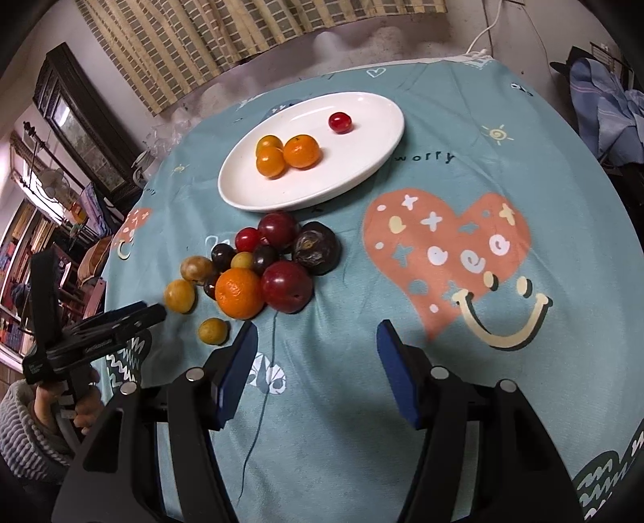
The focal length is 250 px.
Q1. Ignore everything else; how wide is the big red plum? Tell me briefly.
A1. It measures about 4.2 centimeters.

Q2. how far is it the big red plum near column 287, row 292 to the red cherry tomato near column 340, row 122
Tell me briefly.
A2. The distance is about 23.8 centimeters.

Q3. Pick the farther one: the teal tablecloth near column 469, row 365 or the big red plum. Tell me briefly.
A3. The big red plum, it's more distant.

Q4. Camera distance of the red cherry tomato? Tell me briefly.
A4. Maybe 28.8 centimeters.

